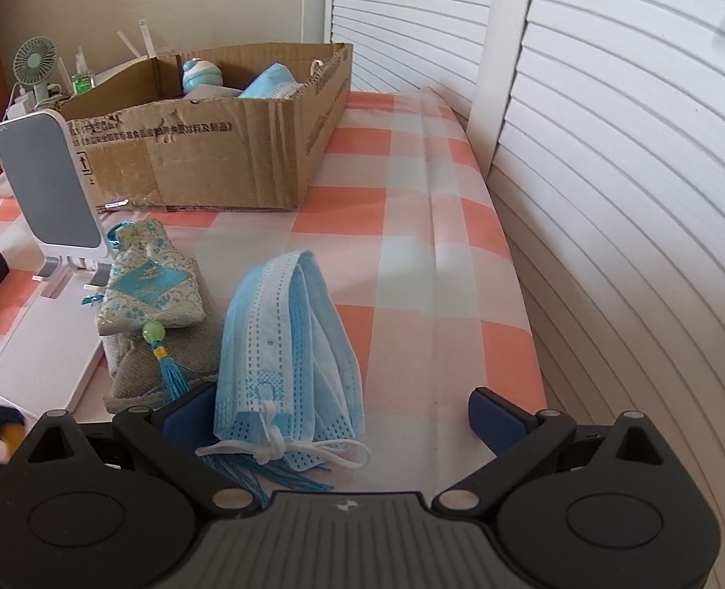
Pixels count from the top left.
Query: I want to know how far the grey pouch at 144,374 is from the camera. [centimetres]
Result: 13.4
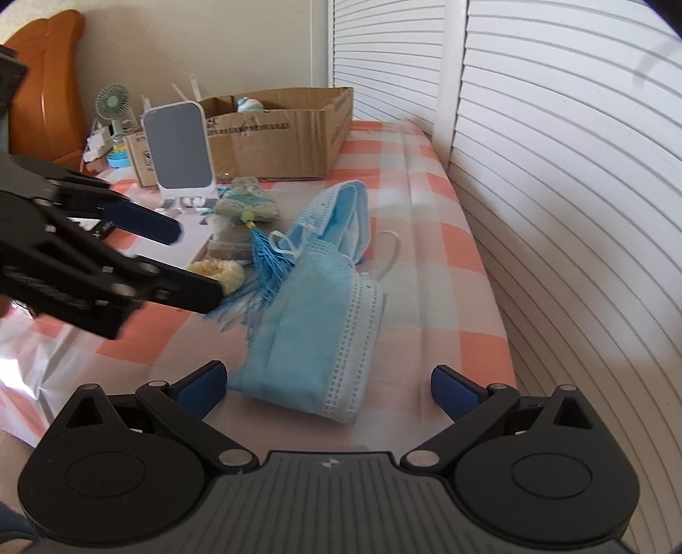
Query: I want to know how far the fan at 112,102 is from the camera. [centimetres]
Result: 58.5
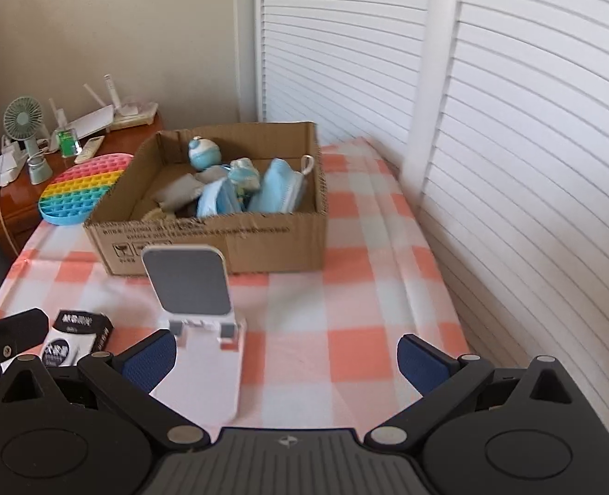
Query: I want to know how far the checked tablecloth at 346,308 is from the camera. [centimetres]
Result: 33.3
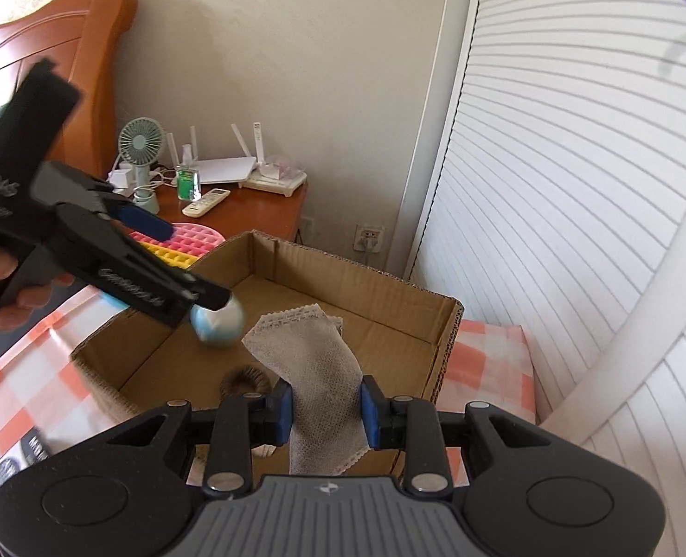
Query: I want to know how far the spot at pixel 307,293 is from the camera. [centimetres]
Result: 39.8
